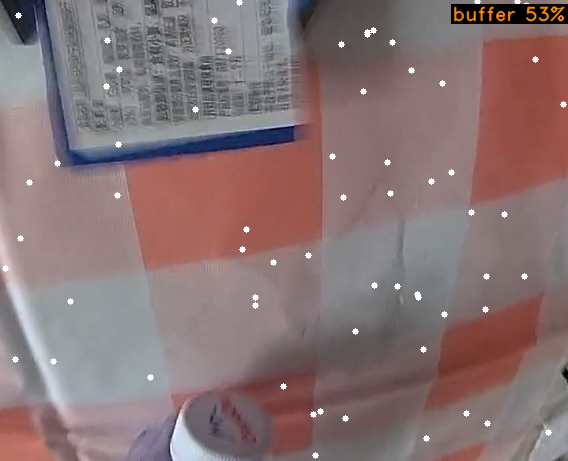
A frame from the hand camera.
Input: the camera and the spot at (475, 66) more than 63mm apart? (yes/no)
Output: Yes
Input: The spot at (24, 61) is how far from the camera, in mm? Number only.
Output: 110
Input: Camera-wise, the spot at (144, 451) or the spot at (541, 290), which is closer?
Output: spot at (144, 451)
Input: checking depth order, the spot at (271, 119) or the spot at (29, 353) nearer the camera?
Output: spot at (271, 119)
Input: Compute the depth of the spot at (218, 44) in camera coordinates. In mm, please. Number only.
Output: 99
